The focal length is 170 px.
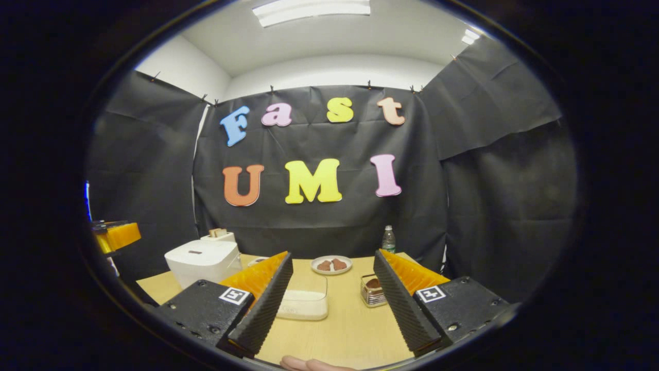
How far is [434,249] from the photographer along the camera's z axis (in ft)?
3.060

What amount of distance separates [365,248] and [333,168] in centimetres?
62.1

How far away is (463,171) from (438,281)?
1.043 metres

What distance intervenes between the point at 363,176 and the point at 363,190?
0.106 meters

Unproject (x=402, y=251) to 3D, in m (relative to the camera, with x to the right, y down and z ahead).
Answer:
(0.481, 0.483, 0.967)

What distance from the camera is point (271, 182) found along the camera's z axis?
3.327 feet

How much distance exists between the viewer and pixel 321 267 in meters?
0.720

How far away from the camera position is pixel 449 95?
28.79 inches

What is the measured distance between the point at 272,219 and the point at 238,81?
6.449 ft

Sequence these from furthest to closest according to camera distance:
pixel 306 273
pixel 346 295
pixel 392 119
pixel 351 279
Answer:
pixel 392 119, pixel 306 273, pixel 351 279, pixel 346 295

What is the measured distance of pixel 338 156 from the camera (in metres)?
1.077

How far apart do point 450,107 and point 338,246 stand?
131.0cm

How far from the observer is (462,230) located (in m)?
0.766

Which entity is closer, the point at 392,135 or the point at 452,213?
the point at 452,213

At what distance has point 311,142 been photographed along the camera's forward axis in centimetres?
107.5

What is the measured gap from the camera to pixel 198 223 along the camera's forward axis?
0.852m

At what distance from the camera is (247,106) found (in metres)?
1.023

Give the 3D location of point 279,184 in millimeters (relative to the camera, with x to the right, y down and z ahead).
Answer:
(-333, -29, 1023)

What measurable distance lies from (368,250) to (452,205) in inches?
26.01

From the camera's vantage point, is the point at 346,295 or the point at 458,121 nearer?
the point at 346,295

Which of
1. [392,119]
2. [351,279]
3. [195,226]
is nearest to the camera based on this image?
[351,279]

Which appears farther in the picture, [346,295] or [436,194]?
[436,194]

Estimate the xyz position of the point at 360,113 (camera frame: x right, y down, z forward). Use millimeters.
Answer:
(222, -641, 1111)
